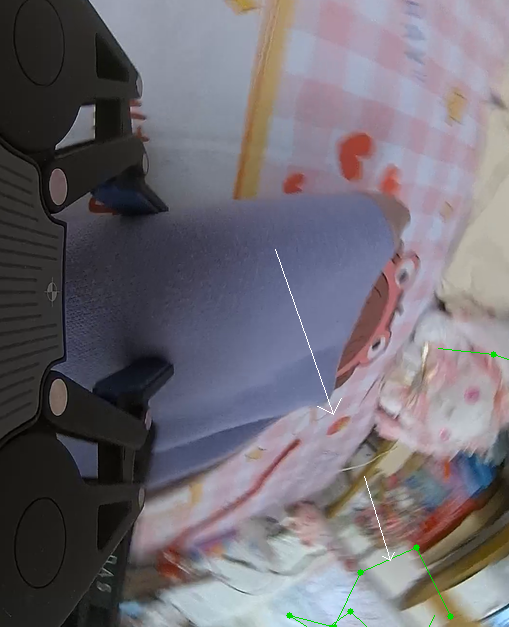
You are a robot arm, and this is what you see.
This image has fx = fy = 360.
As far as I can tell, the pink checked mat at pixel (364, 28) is 175 millimeters from the camera.
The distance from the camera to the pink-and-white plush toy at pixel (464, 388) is 350 millimeters.
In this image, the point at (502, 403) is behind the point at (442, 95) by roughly 89 millimeters.
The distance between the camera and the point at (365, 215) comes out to 165 millimeters.
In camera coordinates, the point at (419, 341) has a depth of 397 millimeters.
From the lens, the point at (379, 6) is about 168 millimeters away.
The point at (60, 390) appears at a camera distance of 62 millimeters.
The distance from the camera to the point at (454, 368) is 362 millimeters.
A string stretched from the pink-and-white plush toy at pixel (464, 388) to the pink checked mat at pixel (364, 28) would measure 367 millimeters.
